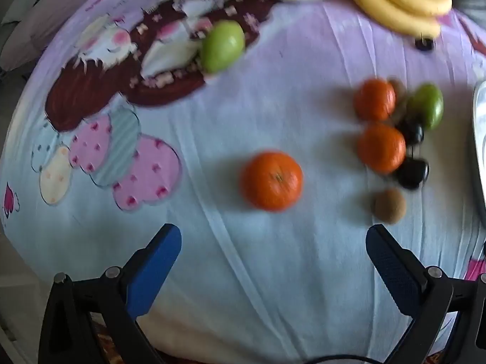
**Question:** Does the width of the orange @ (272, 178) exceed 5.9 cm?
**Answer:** no

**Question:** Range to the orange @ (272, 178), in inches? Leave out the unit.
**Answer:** 4.8

